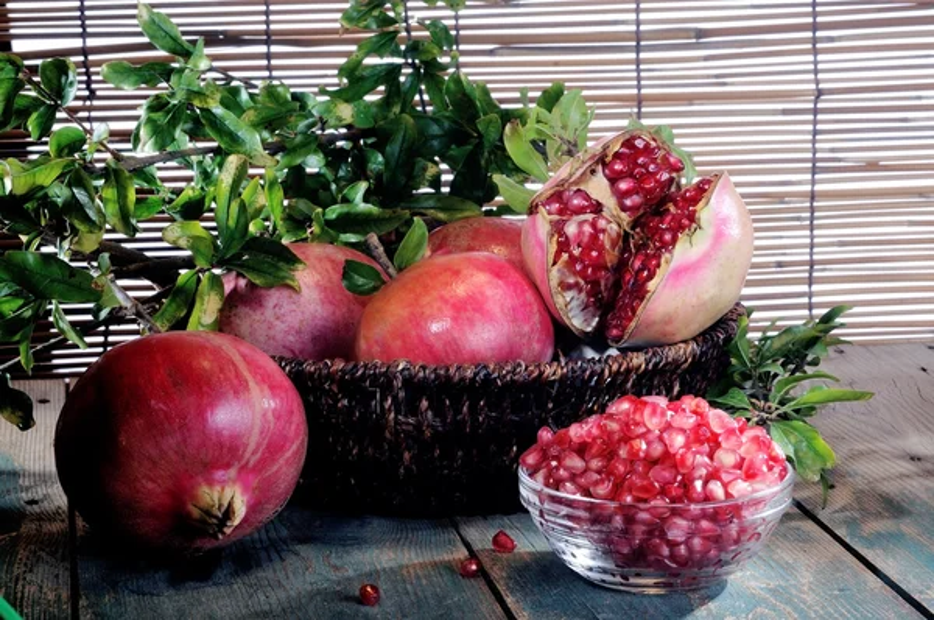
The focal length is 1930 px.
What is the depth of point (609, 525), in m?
0.727
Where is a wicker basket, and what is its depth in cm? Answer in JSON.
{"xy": [466, 419], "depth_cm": 79.7}
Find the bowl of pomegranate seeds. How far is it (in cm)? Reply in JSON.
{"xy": [656, 493], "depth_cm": 72.7}
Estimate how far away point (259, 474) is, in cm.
76.0
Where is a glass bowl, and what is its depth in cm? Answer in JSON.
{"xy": [656, 536], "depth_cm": 72.4}
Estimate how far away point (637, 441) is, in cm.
73.9
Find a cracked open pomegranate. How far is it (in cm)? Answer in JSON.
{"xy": [637, 243], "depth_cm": 88.4}
